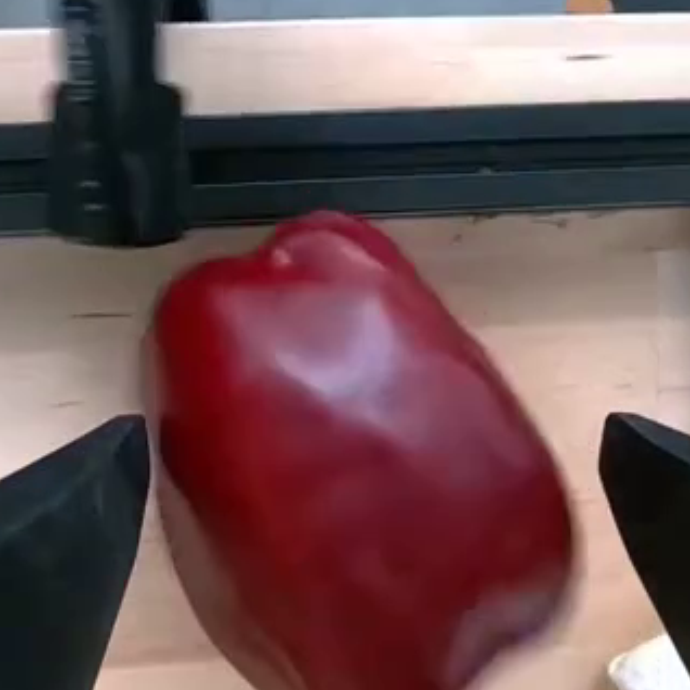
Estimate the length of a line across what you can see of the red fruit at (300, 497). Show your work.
Real span ≈ 6.5 cm
Endpoints: (176, 572), (500, 378)
Span in pixels = sqrt((500 - 176)^2 + (572 - 378)^2) = 378 px
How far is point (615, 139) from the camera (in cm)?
14.3
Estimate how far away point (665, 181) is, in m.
0.144
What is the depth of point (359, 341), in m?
0.103
